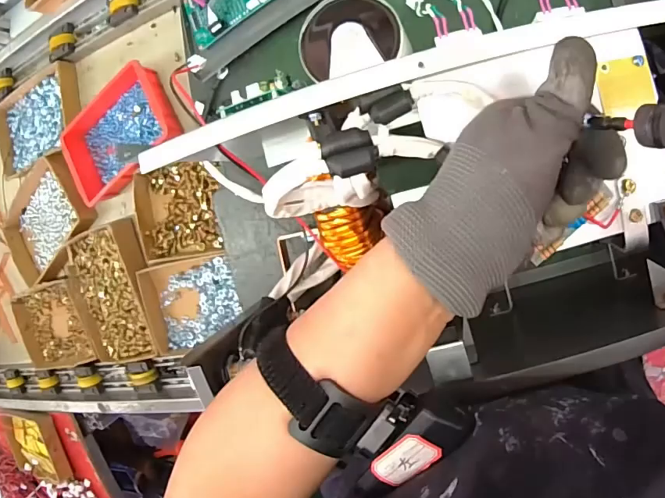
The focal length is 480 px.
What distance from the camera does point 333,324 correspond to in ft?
0.711

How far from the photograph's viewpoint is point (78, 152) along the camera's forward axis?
70.4cm

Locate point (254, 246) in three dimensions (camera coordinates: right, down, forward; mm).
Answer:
(-95, -3, 577)

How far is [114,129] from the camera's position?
70.0 centimetres

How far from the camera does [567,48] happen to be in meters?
0.176

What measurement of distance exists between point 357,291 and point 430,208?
0.049 meters

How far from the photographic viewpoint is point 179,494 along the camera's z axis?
23.6cm

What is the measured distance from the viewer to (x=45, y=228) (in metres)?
0.788

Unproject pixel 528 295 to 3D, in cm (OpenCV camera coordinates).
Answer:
(20.2, 5.1, 47.1)

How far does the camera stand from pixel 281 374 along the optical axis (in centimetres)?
22.5

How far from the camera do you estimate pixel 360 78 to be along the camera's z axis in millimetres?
269

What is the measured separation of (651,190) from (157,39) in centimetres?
69.2

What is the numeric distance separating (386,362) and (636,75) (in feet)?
0.778

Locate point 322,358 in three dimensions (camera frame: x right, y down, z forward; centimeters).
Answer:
(-0.6, 5.0, 21.9)

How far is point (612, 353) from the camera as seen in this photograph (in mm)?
253
